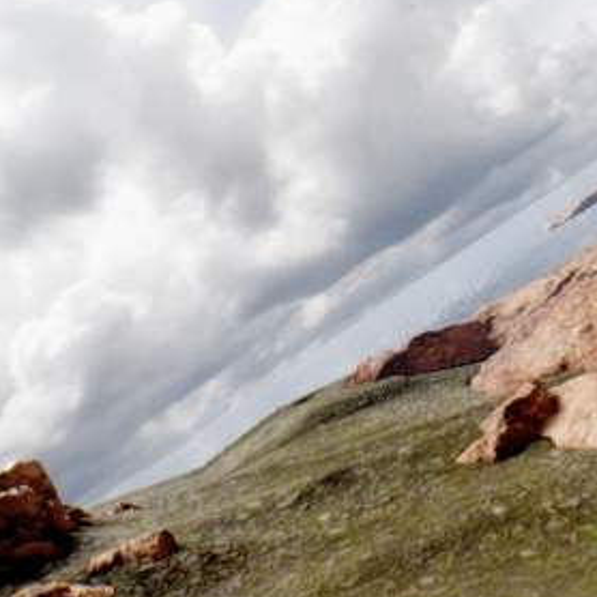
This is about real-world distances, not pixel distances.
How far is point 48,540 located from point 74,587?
7.92 m

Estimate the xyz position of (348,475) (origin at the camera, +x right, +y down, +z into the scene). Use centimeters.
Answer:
(468, 1400, 5960)

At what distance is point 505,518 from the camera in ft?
128

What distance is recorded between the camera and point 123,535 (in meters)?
56.2

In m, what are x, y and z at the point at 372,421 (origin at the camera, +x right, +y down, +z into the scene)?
(9.16, 13.59, 81.98)

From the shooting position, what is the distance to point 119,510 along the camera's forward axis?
70.6m

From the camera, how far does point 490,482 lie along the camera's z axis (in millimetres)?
47627

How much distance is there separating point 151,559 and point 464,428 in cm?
2959

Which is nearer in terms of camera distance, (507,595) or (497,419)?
(507,595)

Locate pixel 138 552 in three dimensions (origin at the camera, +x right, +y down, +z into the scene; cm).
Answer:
(-949, 1547, 4886)

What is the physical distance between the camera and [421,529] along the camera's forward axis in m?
41.8

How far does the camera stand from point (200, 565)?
155ft

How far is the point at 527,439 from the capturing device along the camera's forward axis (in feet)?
184

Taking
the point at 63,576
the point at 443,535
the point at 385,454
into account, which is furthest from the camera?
the point at 385,454

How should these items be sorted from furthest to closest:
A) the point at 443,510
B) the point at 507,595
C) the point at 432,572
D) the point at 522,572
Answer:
the point at 443,510 → the point at 432,572 → the point at 522,572 → the point at 507,595

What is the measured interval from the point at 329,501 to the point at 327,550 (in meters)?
10.0

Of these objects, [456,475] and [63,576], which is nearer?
[63,576]

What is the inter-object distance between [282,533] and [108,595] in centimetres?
1089

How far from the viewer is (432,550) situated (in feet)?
127

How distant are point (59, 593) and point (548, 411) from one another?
38690mm

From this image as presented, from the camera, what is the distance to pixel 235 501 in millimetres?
63744

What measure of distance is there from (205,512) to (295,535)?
15558 mm

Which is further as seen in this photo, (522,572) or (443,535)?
(443,535)
